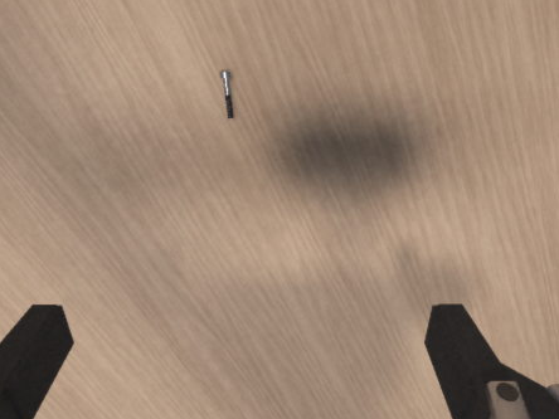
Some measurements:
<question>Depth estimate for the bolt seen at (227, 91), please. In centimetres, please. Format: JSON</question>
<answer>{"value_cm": 19.2}</answer>
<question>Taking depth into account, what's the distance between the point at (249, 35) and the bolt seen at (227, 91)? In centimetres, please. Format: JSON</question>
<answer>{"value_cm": 2.5}</answer>
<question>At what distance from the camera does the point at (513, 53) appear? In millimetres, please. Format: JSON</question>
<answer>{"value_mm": 194}</answer>
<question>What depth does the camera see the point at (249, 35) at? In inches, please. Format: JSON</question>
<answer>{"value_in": 7.3}</answer>
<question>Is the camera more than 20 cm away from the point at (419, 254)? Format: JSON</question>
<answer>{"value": true}</answer>
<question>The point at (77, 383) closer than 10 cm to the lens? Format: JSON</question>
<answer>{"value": false}</answer>
